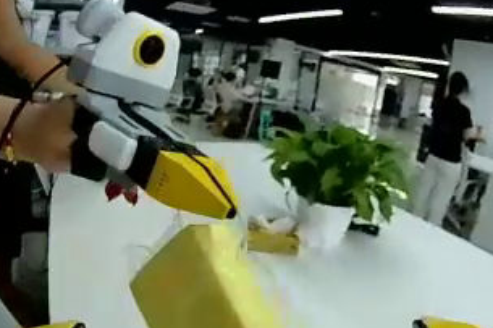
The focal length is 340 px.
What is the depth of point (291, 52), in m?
6.095
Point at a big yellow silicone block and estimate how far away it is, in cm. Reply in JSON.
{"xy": [202, 302], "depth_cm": 17.2}
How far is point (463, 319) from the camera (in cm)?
59.0
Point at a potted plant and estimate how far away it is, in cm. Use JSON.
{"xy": [341, 173], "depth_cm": 77.5}
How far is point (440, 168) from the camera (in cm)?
272.0
